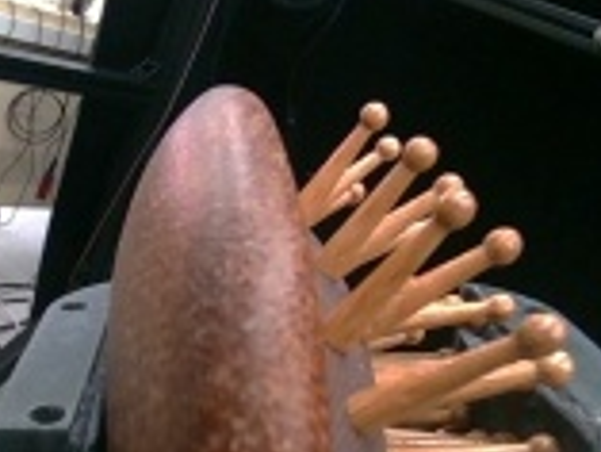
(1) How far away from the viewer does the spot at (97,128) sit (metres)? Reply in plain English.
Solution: Approximately 1.38 metres.
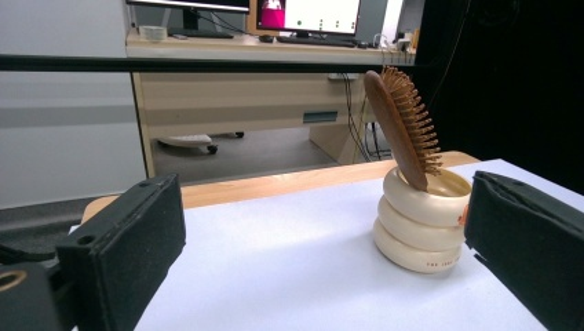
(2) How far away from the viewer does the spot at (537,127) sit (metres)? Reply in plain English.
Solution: Approximately 1.25 metres.
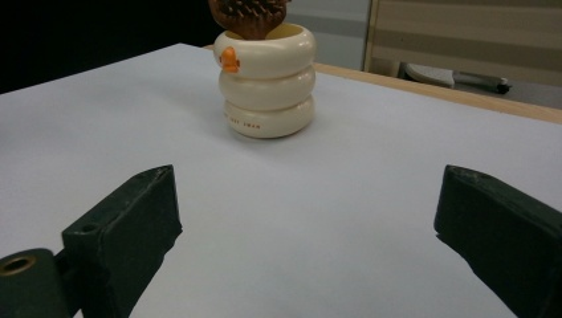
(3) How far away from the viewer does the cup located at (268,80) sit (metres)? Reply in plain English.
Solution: Approximately 0.27 metres.
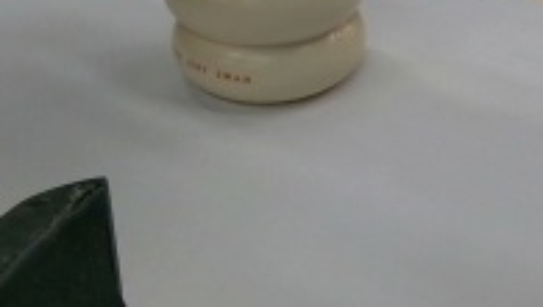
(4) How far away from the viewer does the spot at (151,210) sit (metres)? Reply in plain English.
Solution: Approximately 0.25 metres.
